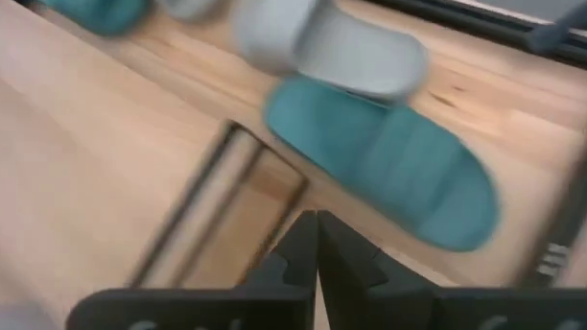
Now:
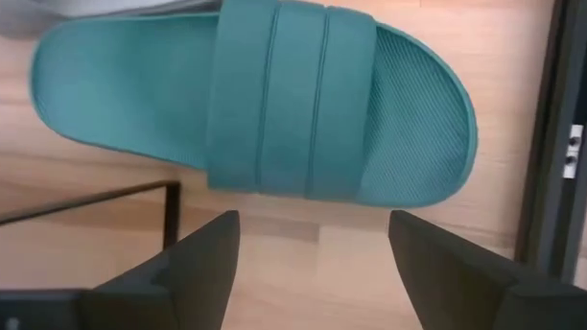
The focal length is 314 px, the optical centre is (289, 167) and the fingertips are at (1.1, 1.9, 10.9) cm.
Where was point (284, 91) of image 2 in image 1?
[403, 163]
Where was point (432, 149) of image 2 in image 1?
[469, 222]
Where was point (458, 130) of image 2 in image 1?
[486, 219]
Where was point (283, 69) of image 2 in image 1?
[409, 150]
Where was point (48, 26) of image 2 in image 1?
[287, 73]
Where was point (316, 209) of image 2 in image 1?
[385, 231]
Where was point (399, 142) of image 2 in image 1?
[451, 211]
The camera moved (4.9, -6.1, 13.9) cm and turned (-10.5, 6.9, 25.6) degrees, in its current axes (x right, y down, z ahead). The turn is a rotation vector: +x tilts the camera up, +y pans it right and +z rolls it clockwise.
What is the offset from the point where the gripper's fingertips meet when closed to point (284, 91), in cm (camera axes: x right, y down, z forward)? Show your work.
In image 1: (403, 163)
Lens distortion: small
Corrected for the turn = (403, 163) rotated by (10.5, -6.9, -25.6) degrees = (340, 67)
Shift in x = 340 - 284 = 56 px
Pixels from centre = 340 - 289 = 51 px
Depth = (focal length * move right - pixels from centre * move ahead) / shift = (314 * 4.9 - 51 * 13.9) / 56 = (1538.6 - 708.9) / 56 = 829.7 / 56 = 14.8 cm
Right of the camera = (x - centre x) * depth / focal length = (284 - 289) * 14.8 / 314 = -0.2 cm
Down from the camera = (y - centre y) * depth / focal length = (91 - 167) * 14.8 / 314 = -3.6 cm
From the fingertips = (right, down, depth) - fingertips = (-0.2, -3.6, 14.8) - (1.1, 1.9, 10.9) = (-1.3, -5.5, 3.9) cm
Would closing now pinch that exact spot? no
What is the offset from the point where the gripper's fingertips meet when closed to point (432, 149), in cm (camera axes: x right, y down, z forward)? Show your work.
In image 1: (469, 222)
Lens distortion: small
Corrected for the turn = (469, 222) rotated by (10.5, -6.9, -25.6) degrees = (417, 94)
Shift in y = 94 - 149 = -55 px
Pixels from centre = 94 - 167 = -73 px
Depth = (focal length * move down - pixels from centre * move ahead) / shift = (314 * (-6.1) - (-73) * 13.9) / (-55) = (-1915.4 - (-1014.7)) / (-55) = -900.7 / (-55) = 16.4 cm
Right of the camera = (x - centre x) * depth / focal length = (432 - 289) * 16.4 / 314 = 7.5 cm
Down from the camera = (y - centre y) * depth / focal length = (149 - 167) * 16.4 / 314 = -0.9 cm
From the fingertips = (right, down, depth) - fingertips = (7.5, -0.9, 16.4) - (1.1, 1.9, 10.9) = (6.4, -2.8, 5.5) cm
Would closing now pinch that exact spot? no
